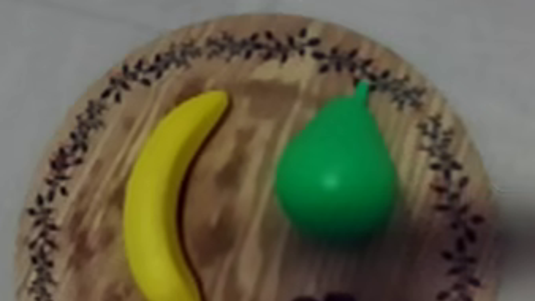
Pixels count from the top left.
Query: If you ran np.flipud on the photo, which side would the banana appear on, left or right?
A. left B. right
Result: A.
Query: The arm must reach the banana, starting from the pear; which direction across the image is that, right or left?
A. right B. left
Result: B.
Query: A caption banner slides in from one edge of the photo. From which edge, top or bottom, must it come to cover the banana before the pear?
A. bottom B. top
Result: A.
